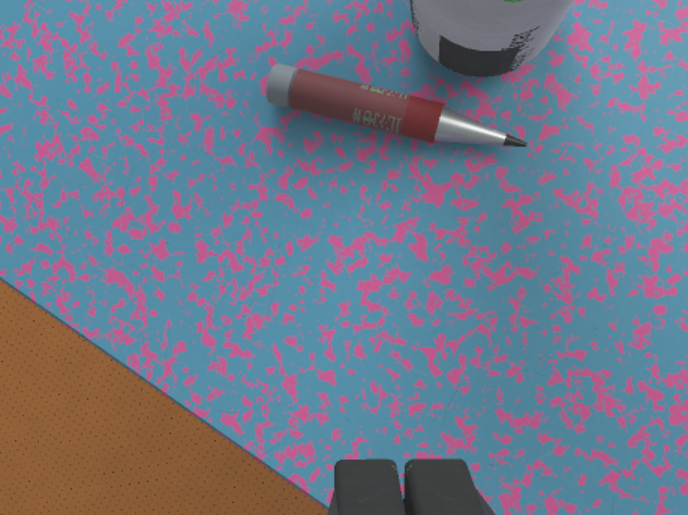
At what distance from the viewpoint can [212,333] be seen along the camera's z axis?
280mm

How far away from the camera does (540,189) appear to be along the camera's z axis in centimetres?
26.3

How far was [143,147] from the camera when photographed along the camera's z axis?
0.920ft

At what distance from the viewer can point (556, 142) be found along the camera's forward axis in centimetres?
26.2

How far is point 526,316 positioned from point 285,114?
0.119 m

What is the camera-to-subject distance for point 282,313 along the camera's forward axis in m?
0.276

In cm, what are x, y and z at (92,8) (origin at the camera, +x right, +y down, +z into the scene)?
(-9.9, -9.8, 28.0)

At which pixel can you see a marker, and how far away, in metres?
(378, 108), 0.254 metres

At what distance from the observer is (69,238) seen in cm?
28.6

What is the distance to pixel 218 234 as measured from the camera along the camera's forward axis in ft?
0.913

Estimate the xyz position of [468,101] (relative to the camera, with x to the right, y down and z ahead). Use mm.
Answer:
(46, -58, 265)

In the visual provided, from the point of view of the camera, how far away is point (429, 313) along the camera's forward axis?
27.0 centimetres
